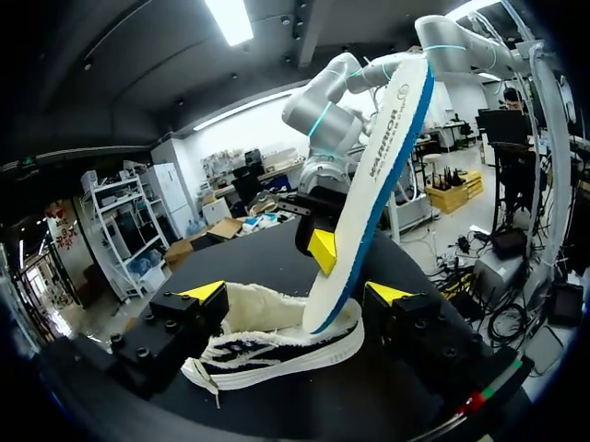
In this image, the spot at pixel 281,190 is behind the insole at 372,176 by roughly 162.9 cm.
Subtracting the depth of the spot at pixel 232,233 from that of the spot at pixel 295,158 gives 313.8 cm.
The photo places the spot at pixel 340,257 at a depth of 14.6 cm.
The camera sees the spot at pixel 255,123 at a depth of 440.4 cm.
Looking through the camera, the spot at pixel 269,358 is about 15.9 cm away.
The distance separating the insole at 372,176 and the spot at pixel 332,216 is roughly 12.0 cm.
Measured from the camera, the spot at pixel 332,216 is 23.7 cm away.
